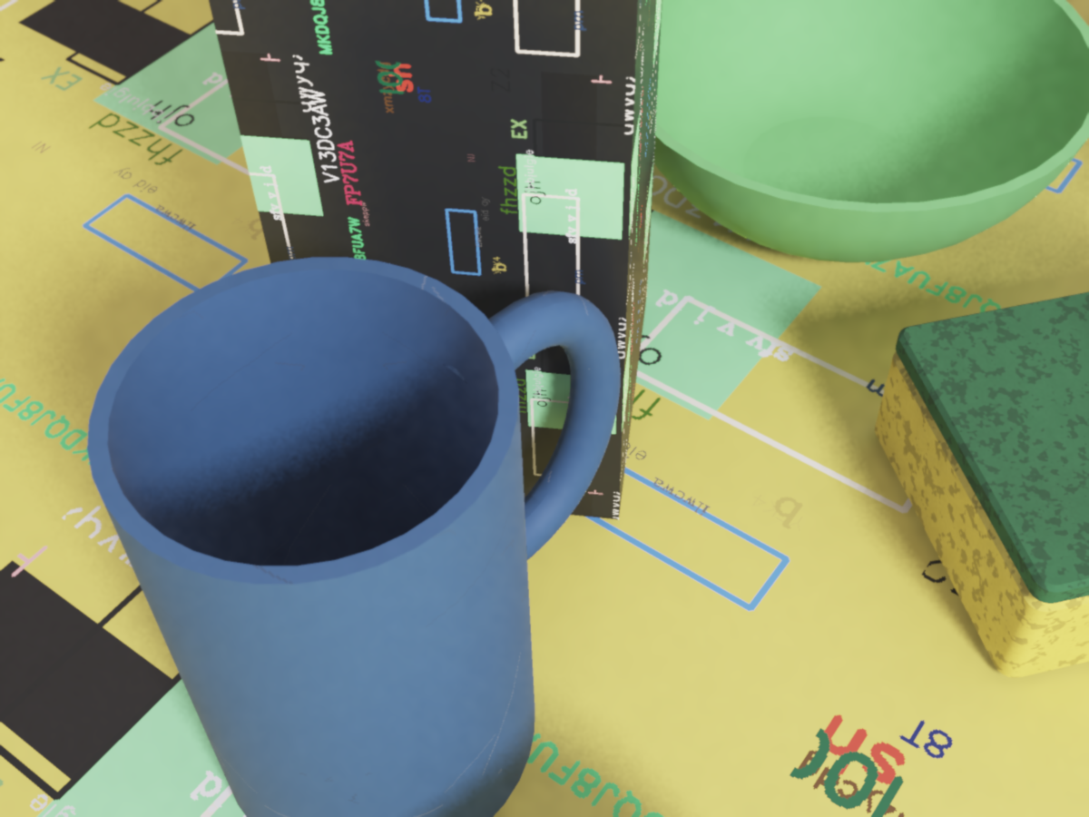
For this image, determine the depth of the mug at pixel <335, 467>. Use inches. Just the number.
Answer:
10.5
What depth would a depth sensor at the camera report for the point at <791, 175> in inches? Just the number.
Answer:
15.3
please estimate depth for the point at <641, 177>
Use inches. Just the number.
Answer:
10.8
between the point at <833, 225> and the bowl at pixel <868, 117> which is further from camera
Answer:
bowl at pixel <868, 117>
